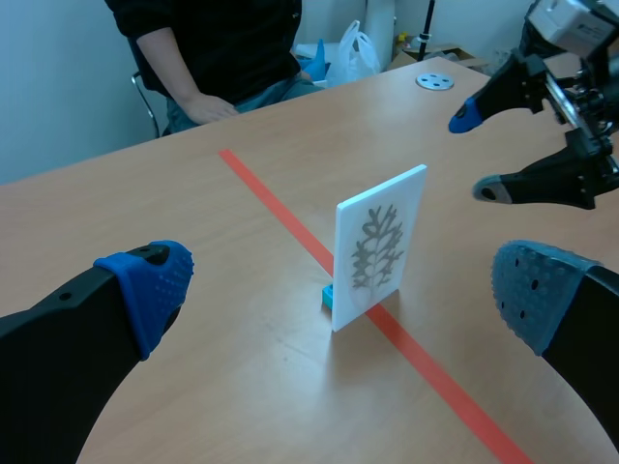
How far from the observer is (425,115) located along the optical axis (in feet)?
2.249

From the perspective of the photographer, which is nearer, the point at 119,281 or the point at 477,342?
the point at 119,281

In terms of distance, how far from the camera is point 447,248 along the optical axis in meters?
0.447

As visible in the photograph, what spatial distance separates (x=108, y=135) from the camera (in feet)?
3.426

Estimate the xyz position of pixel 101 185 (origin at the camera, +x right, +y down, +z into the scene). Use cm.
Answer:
(-30.6, -8.0, 54.3)

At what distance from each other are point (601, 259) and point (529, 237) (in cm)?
7.8

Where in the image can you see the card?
[377, 245]

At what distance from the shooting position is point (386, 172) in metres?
0.558

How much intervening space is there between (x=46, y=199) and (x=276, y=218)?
1.065 feet

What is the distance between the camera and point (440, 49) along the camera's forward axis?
261.3cm

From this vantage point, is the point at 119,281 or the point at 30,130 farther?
the point at 30,130

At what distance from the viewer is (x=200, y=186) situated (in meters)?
0.538

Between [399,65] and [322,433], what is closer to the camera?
[322,433]

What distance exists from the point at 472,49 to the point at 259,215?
2.872 metres

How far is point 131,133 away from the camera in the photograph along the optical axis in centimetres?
109.0

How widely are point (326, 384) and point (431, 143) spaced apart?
0.440 meters

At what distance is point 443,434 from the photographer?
11.88 inches

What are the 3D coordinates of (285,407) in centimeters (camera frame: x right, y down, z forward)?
(-2.3, 14.1, 31.8)
